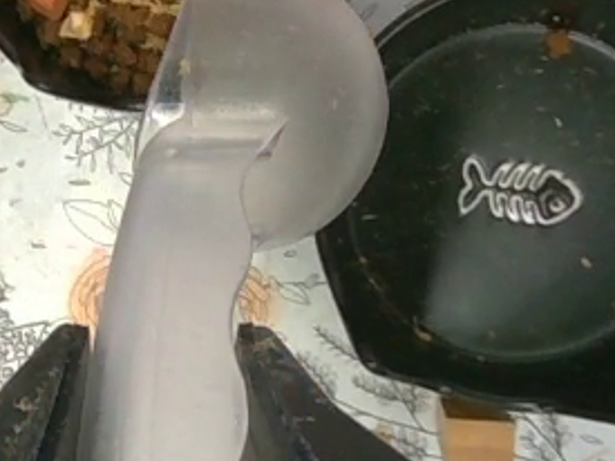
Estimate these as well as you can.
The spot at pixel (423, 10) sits 0.287 metres from the camera.
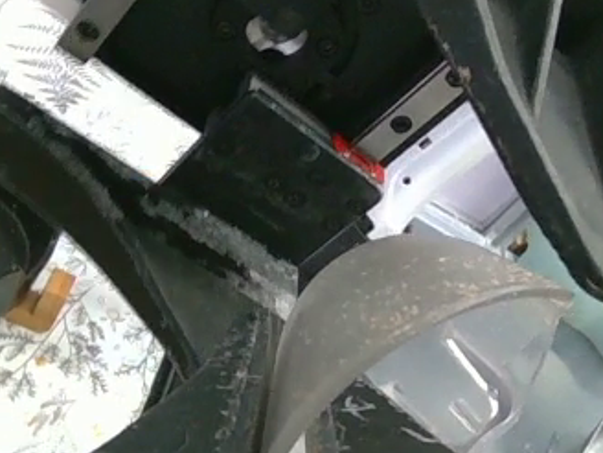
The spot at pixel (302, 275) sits 0.238 metres from the camera.
